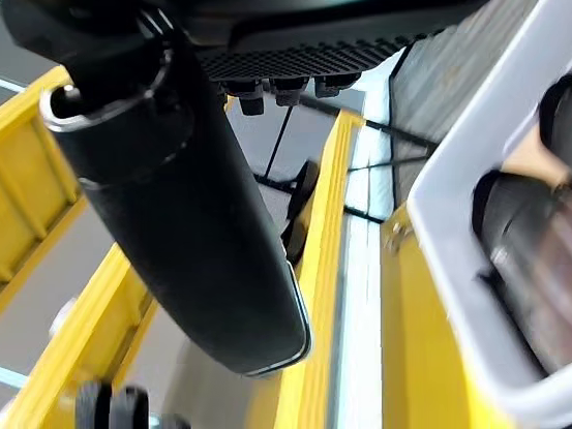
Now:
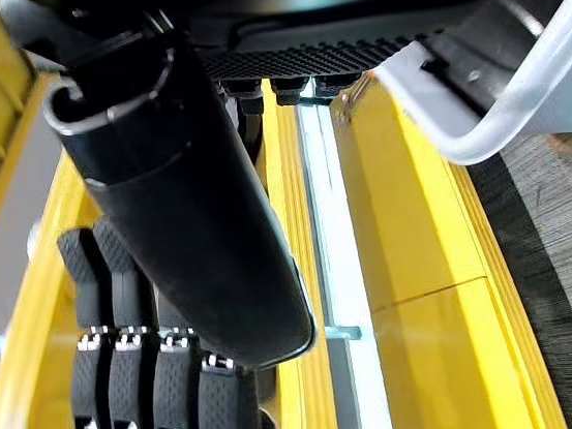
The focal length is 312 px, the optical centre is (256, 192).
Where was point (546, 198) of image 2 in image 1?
out of view
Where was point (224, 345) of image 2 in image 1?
on the gripper
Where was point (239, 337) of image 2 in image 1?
on the gripper
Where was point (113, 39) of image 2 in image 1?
on the gripper
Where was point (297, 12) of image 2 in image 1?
on the gripper
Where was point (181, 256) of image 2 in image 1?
on the gripper
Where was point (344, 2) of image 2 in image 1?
on the gripper
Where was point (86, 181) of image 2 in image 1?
on the gripper
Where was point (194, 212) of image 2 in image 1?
on the gripper
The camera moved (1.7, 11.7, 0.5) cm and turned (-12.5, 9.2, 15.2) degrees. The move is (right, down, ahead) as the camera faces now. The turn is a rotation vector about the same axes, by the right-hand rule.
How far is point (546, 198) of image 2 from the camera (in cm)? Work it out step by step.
Match in image 1: out of view, so can't triangulate
Depth by eye: about 67.8 cm
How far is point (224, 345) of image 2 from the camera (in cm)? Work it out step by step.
Match in image 1: it moves with the camera, so can't triangulate
Depth by eye: about 8.3 cm
